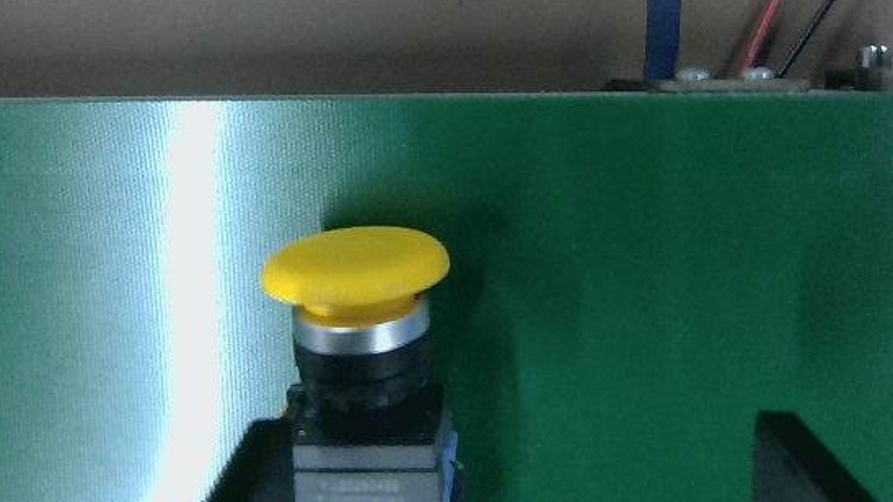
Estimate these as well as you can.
Input: Give the depth of the yellow-capped button @ [349, 274] relative to the camera.
1) 1.7 in 2) 6.0 in 3) 2.6 in 4) 3.9 in
Output: 2) 6.0 in
Input: Side of the yellow-capped button @ [349, 274] with respect to the end effector: left or right?
1) left 2) right
Output: 1) left
Input: In the tool frame, what's the up-or-down component of the offset to the yellow-capped button @ [349, 274] from the tool axis?
1) 1.4 in down 2) 1.4 in up
Output: 2) 1.4 in up
